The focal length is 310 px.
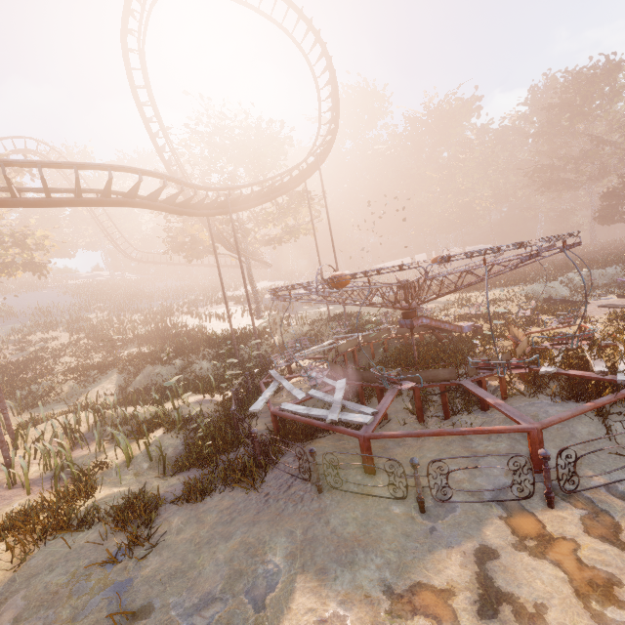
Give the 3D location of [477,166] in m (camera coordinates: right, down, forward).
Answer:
(33.19, -29.45, 63.03)

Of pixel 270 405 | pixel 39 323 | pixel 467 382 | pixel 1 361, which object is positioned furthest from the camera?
pixel 39 323

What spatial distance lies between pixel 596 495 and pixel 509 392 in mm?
4014

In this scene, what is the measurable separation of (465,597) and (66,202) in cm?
1512

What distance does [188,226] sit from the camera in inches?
1093

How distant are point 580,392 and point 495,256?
6530 millimetres

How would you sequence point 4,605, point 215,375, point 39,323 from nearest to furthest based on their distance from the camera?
point 4,605 → point 215,375 → point 39,323

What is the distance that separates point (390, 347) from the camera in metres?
15.7

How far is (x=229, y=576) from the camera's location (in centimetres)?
483

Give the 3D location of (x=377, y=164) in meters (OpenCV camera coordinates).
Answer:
(15.53, -35.39, 74.75)

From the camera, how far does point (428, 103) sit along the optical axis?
69.2 meters

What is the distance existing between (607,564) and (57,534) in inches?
378

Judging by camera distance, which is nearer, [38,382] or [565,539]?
[565,539]

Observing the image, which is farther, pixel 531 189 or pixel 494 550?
pixel 531 189

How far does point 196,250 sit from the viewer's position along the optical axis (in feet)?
102

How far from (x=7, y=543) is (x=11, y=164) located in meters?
10.5

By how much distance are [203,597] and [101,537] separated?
112 inches

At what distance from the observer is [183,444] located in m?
9.79

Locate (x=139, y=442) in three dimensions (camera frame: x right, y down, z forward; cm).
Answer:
(-588, 442, 1059)

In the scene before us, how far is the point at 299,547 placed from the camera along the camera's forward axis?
5.15m

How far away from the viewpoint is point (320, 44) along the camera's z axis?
20.5 metres

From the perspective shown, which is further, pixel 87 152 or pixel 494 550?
pixel 87 152

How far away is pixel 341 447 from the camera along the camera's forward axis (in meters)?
8.27
